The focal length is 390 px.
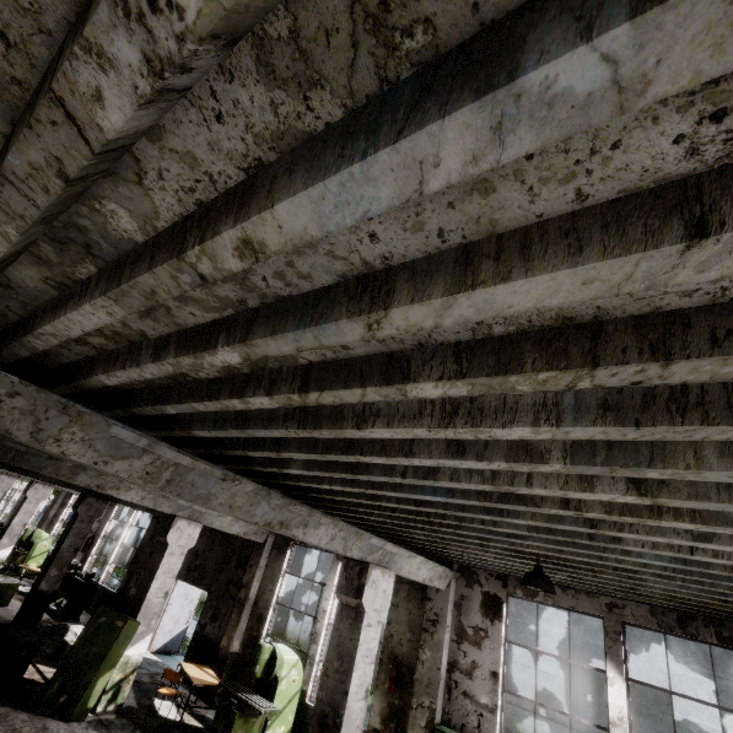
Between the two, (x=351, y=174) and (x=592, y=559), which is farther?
(x=592, y=559)

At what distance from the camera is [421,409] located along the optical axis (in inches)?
94.0

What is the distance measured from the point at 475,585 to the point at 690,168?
922cm

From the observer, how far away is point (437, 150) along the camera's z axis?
884 mm

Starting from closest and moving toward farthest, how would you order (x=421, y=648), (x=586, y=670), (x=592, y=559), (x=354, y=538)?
(x=592, y=559), (x=354, y=538), (x=421, y=648), (x=586, y=670)

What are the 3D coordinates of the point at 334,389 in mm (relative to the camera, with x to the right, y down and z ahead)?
(-179, 127, 2174)

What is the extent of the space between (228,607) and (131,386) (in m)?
10.9

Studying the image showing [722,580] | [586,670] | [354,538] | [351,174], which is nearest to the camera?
[351,174]

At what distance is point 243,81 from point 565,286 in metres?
1.04

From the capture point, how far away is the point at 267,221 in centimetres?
119

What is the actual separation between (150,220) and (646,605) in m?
9.06

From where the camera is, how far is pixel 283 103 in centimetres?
104

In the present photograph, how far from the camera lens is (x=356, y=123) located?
39.0 inches

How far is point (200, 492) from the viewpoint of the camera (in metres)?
4.24

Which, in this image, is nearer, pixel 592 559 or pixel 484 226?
pixel 484 226

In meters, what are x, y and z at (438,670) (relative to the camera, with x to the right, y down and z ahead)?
(1.41, 5.96, 7.83)

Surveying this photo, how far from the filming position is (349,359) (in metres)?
2.16

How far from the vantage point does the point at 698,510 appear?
2.69 m

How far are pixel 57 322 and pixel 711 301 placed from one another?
3093mm

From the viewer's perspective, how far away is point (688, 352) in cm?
130

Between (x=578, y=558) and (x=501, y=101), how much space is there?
5297 mm

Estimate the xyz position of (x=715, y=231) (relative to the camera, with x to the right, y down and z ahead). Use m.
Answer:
(0.80, -0.31, 0.92)

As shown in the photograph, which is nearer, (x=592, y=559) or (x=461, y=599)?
(x=592, y=559)
